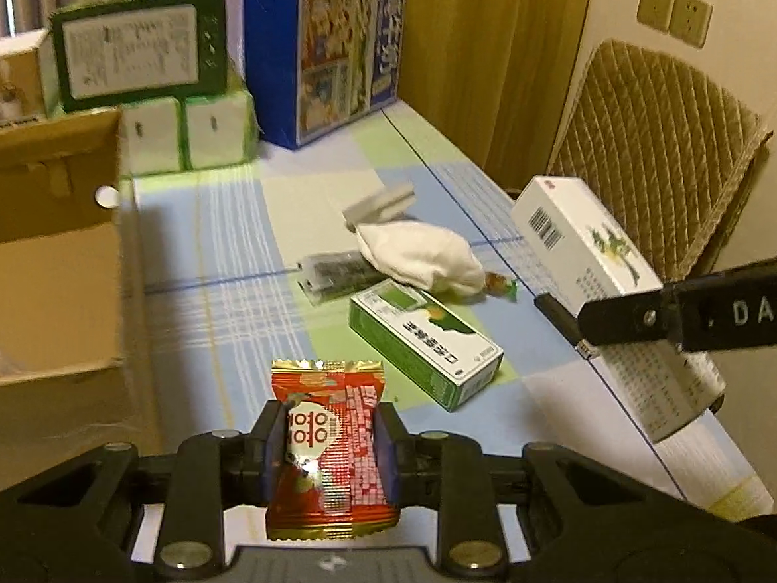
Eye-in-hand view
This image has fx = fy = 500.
The overall length of the green box at x=446, y=358 works out to 0.121 metres.
The estimated width of the green box at x=446, y=358 is 0.061 metres.
When the red snack packet at x=328, y=496 and the green box at x=446, y=358 are compared by camera distance, the farther is the green box.
The distance separating the red snack packet at x=328, y=496 and the green box at x=446, y=358 is roughly 0.223 metres.
